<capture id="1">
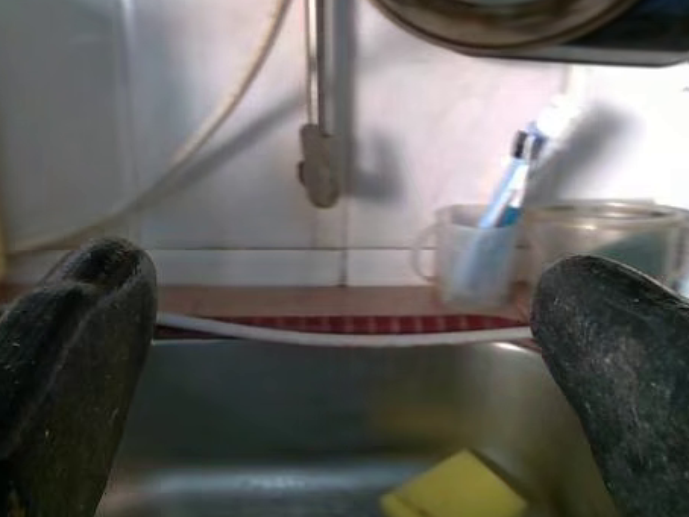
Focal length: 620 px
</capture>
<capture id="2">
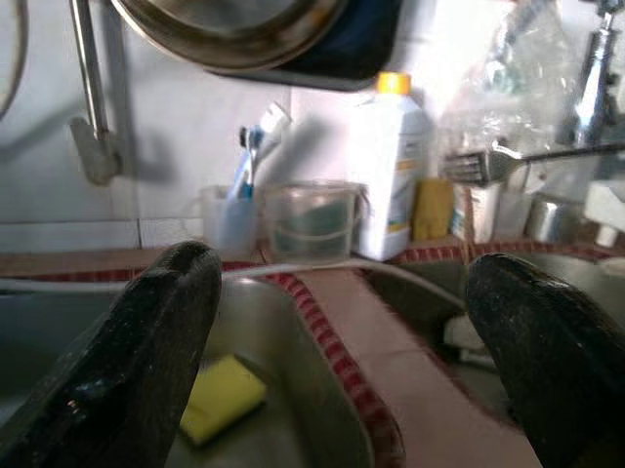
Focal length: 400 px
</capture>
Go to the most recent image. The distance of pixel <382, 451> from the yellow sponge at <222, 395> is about 253 mm.
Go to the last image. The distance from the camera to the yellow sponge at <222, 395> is 445 mm.
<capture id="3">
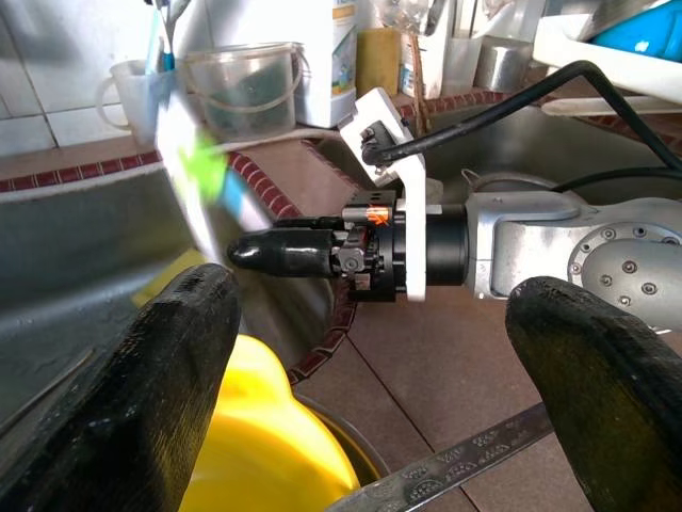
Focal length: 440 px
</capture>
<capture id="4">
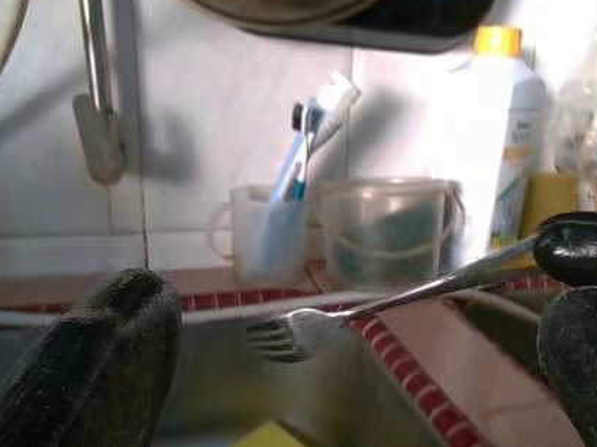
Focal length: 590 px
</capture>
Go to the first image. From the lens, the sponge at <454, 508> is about 504 mm away.
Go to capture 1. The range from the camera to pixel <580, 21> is 461 mm.
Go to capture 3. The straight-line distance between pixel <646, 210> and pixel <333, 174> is 289 mm.
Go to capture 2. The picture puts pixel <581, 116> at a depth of 411 mm.
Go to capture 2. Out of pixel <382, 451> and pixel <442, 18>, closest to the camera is pixel <382, 451>.
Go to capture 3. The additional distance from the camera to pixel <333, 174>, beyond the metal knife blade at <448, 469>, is 313 mm.
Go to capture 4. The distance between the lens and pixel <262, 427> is 515 mm.
